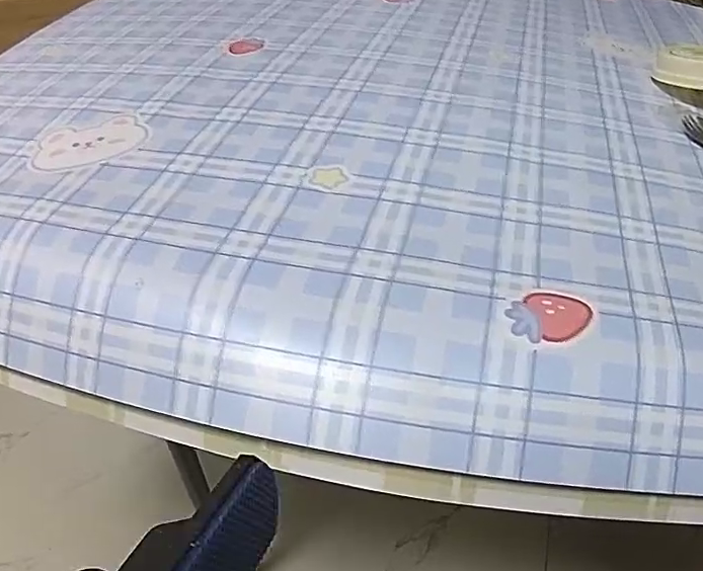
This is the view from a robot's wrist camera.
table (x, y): (415, 257)
